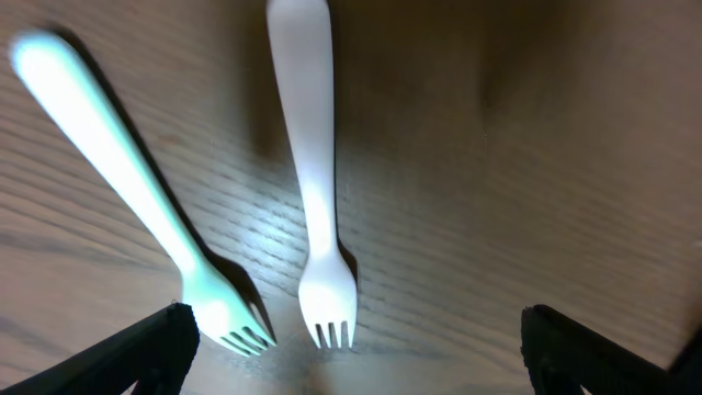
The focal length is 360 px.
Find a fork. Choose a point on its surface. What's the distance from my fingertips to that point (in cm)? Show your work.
Where the fingertips would meet: pixel (350, 324), depth ≈ 9.5 cm
Fork: pixel (52, 70), depth ≈ 13.0 cm
Ahead = object depth − fingertip depth = 13.0 − 9.5 = 3.5 cm
Right of the fingertips ≈ -11.1 cm
Down from the fingertips ≈ -8.1 cm
Straight-line distance = √(ahead² + right² + down²) = √(3.5² + (-11.1)² + (-8.1)²) = 14.2 cm
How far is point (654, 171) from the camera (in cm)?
15.6
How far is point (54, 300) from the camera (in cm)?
16.7
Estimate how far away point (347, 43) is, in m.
0.134
